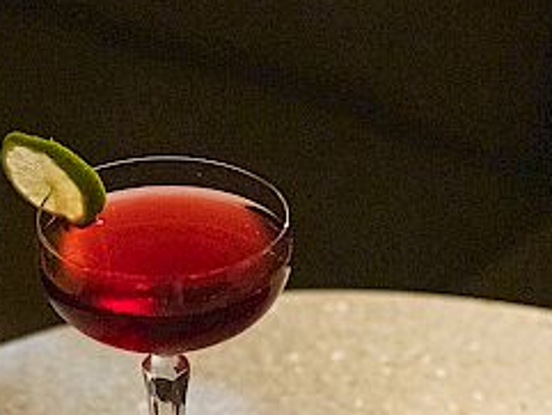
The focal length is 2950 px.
What's the biggest dimension of the red drink? Answer in inches. Round it.
=> 4 in
